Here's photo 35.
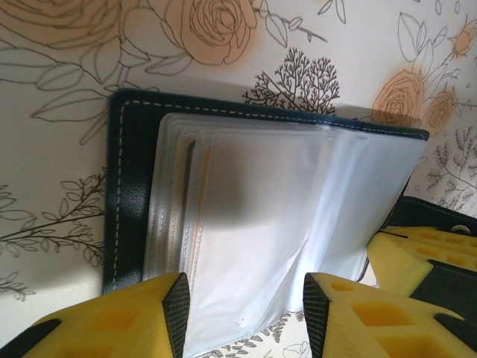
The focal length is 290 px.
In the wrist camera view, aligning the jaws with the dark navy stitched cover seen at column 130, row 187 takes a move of 36 mm left and 31 mm up.
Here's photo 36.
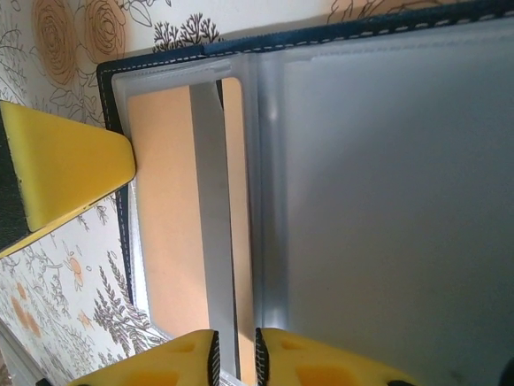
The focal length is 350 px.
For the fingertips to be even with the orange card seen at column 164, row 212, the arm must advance 31 mm.
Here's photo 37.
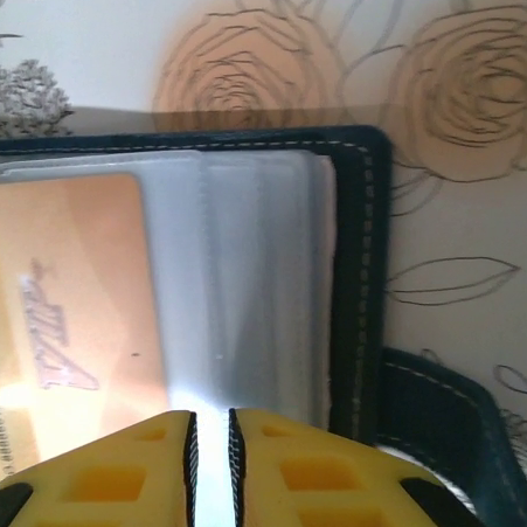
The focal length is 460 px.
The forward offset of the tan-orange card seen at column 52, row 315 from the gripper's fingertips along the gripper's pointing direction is 16 mm.
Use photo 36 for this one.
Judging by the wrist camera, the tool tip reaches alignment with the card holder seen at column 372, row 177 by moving up.
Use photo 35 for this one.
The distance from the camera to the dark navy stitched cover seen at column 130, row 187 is 89 mm.
